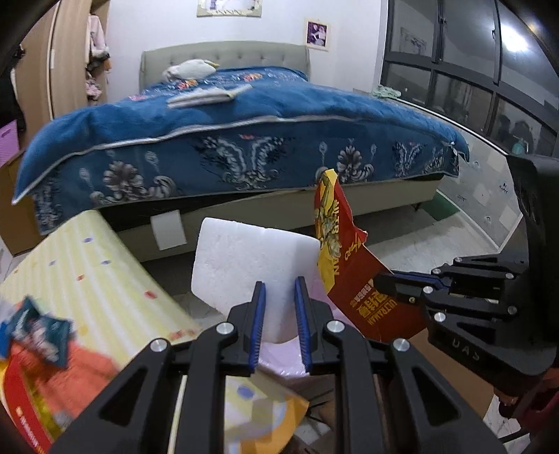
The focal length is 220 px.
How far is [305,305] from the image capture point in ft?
0.306

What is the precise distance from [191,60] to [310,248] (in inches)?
82.85

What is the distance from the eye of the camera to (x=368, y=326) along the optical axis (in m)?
0.176

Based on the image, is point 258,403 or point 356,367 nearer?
point 356,367

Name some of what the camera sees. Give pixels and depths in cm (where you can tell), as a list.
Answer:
- white foam block (244, 265): 13.2 cm
- red snack wrapper (353, 279): 17.9 cm
- orange cloth (70, 377)

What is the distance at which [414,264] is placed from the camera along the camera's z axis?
835mm

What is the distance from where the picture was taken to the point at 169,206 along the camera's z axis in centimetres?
49.8

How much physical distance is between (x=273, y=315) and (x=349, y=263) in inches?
3.62

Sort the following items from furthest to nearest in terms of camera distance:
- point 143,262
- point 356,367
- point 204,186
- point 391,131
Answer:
point 143,262
point 391,131
point 204,186
point 356,367

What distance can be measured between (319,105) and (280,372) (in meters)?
0.552

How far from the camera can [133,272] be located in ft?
0.801

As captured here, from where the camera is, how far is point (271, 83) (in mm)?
1468

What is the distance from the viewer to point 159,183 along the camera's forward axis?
1.400ft

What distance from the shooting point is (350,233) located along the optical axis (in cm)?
18.0

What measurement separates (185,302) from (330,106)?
0.711 meters

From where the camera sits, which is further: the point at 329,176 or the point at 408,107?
the point at 408,107

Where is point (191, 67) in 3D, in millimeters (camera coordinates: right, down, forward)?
(-747, -1455, 1314)

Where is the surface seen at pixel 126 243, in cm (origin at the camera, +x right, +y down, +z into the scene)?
(-42.6, 1.9, 49.3)
